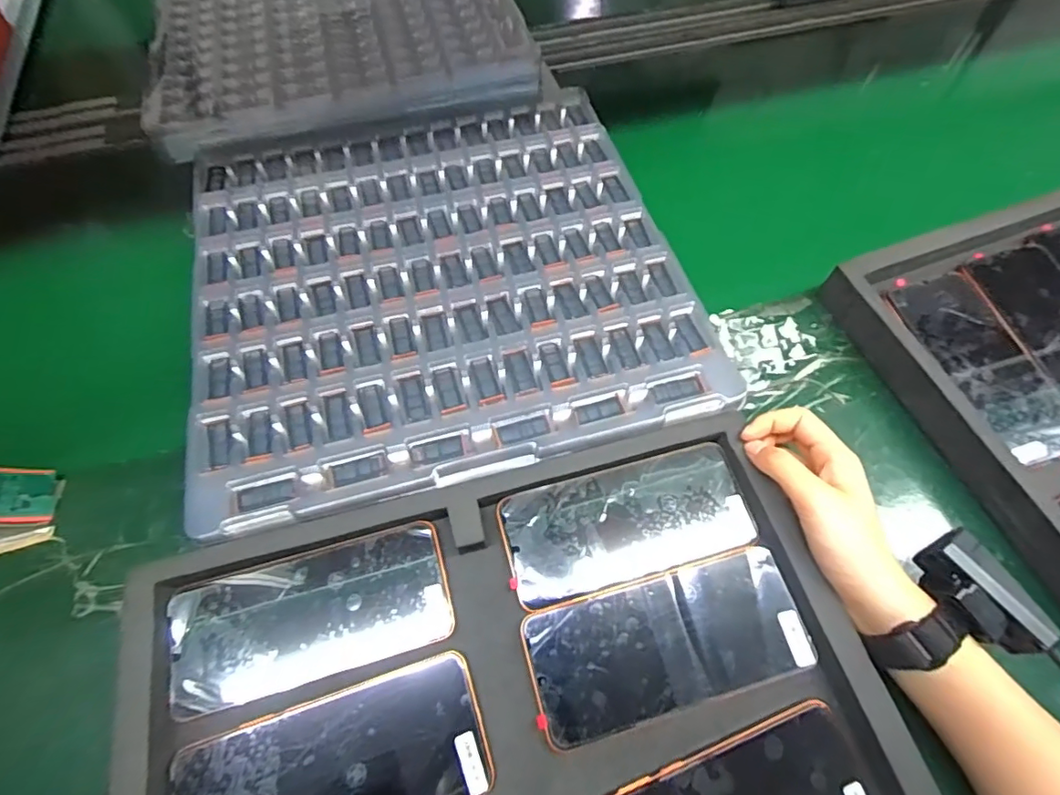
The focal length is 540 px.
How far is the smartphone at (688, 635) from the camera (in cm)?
33.3
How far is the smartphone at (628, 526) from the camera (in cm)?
37.0
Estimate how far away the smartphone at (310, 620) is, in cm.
34.2
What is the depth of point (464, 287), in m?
0.442
